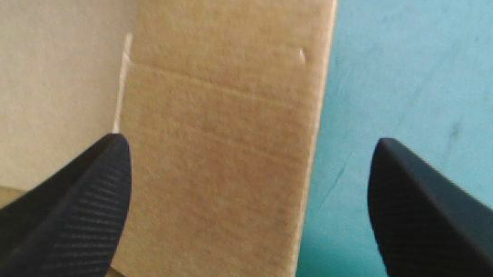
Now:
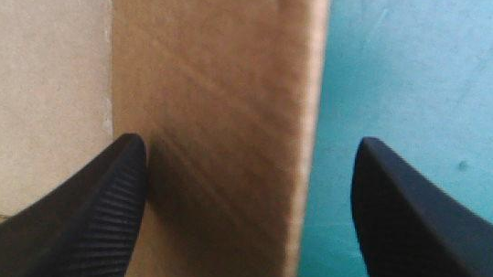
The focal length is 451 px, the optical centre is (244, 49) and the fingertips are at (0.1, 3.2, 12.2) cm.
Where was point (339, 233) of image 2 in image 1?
[326, 218]
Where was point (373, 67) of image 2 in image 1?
[345, 102]
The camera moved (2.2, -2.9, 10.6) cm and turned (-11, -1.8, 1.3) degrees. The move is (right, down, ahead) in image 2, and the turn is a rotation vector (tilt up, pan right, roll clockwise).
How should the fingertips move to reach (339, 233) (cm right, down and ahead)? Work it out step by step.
In image 1: (326, 218)
Lens distortion: small
With the camera's turn undone = (326, 218) rotated by (11, 1.8, -1.3) degrees = (339, 124)
Disparity in y = 124 - 233 = -109 px
Pixels from centre = 124 - 49 = 75 px
Depth = (focal length · move down - pixels from centre · move ahead) / disparity = (451 · (-2.9) - 75 · 10.6) / (-109) = (-1307.9 - 795) / (-109) = -2102.9 / (-109) = 19.3 cm
Right of the camera = (x - centre x) · depth / focal length = (339 - 244) · 19.3 / 451 = 4.1 cm
Down from the camera = (y - centre y) · depth / focal length = (233 - 49) · 19.3 / 451 = 7.9 cm
Offset = (right, down, depth) - fingertips = (4.1, 7.9, 19.3) - (0.1, 3.2, 12.2) = (4.0, 4.7, 7.1) cm
Would closing now pinch that exact spot? no
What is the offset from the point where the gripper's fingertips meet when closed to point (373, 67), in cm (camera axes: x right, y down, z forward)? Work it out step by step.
In image 1: (345, 102)
Lens distortion: small
With the camera's turn undone = (345, 102) rotated by (11, 1.8, -1.3) degrees = (360, 13)
Disparity in y = 13 - 67 = -54 px
Pixels from centre = 13 - 49 = -36 px
Depth = (focal length · move down - pixels from centre · move ahead) / disparity = (451 · (-2.9) - (-36) · 10.6) / (-54) = (-1307.9 - (-381.6)) / (-54) = -926.3 / (-54) = 17.2 cm
Right of the camera = (x - centre x) · depth / focal length = (373 - 244) · 17.2 / 451 = 4.9 cm
Down from the camera = (y - centre y) · depth / focal length = (67 - 49) · 17.2 / 451 = 0.7 cm
Offset = (right, down, depth) - fingertips = (4.9, 0.7, 17.2) - (0.1, 3.2, 12.2) = (4.8, -2.5, 5.0) cm
Would closing now pinch that exact spot? no
